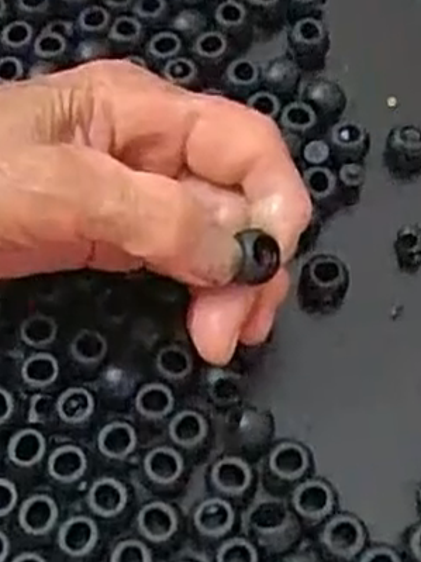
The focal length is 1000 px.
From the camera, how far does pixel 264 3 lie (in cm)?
37.3

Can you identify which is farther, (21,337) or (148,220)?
(21,337)

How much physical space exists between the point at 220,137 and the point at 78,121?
0.04 meters

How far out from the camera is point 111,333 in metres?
0.32

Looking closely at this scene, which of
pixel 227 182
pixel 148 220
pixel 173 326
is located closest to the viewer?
pixel 148 220

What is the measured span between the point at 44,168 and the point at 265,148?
6.2 cm

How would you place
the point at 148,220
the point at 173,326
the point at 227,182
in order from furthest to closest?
the point at 173,326, the point at 227,182, the point at 148,220

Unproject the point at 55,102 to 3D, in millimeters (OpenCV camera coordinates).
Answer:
(-43, -49, 271)

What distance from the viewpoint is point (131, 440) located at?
0.30 meters

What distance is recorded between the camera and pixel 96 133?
0.27 m

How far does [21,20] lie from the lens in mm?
367

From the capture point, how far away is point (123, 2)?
365 millimetres

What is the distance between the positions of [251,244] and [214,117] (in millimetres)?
36

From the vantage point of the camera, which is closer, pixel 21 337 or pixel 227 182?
pixel 227 182

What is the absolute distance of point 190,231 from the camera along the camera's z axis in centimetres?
26.1

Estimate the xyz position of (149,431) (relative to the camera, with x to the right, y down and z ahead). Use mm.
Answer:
(-18, 45, 305)

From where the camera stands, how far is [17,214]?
25.4cm

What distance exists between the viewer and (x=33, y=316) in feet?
1.05

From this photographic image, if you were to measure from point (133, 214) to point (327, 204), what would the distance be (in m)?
0.11

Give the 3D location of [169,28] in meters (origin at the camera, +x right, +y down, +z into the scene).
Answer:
(-0.015, -0.093, 0.363)

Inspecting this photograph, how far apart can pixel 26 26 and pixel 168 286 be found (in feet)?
0.39

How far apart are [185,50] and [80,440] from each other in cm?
14.7

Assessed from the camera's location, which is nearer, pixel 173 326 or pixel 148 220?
pixel 148 220
